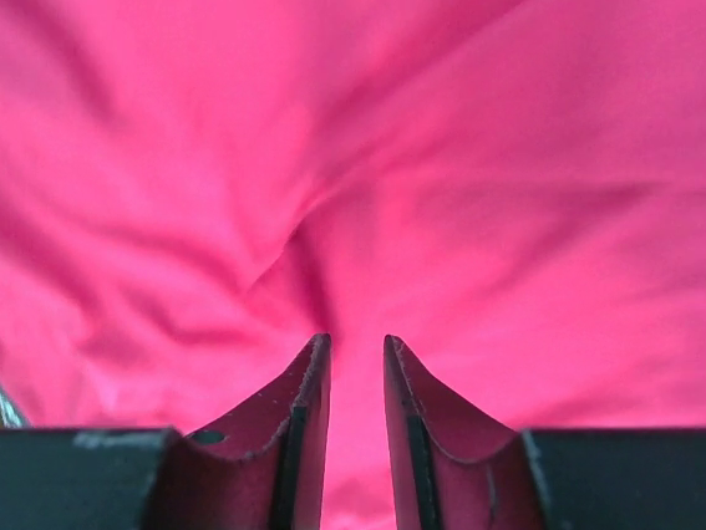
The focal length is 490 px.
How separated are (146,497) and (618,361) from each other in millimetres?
183

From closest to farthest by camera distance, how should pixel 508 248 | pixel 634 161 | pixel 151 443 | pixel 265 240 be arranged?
pixel 151 443
pixel 634 161
pixel 508 248
pixel 265 240

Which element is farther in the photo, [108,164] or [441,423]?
[108,164]

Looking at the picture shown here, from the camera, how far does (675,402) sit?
0.577 ft

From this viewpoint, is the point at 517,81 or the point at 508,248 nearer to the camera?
the point at 517,81

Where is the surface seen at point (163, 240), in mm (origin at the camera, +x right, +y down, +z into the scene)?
(-86, -11, 224)

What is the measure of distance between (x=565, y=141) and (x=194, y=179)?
5.64 inches

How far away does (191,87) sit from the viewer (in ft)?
0.62

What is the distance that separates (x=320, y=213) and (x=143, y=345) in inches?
5.29

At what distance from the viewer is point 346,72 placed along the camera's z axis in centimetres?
16.7

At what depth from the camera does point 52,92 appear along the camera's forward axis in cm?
20.6

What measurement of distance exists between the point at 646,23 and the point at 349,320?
0.14 metres

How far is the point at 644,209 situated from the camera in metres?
0.15

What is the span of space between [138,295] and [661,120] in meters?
0.23

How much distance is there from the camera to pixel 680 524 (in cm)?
2.9

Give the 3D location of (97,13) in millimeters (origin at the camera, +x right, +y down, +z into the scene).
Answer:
(-98, -97, 191)

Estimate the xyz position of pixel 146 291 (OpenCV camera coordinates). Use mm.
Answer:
(-102, 13, 241)

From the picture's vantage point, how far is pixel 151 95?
0.642 feet

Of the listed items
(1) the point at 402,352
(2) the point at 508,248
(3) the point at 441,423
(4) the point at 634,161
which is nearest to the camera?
(3) the point at 441,423

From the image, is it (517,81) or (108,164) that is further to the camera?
(108,164)

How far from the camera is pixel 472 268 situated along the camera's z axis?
0.598 ft

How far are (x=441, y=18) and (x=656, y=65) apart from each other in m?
0.06

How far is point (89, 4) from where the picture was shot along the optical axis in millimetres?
191
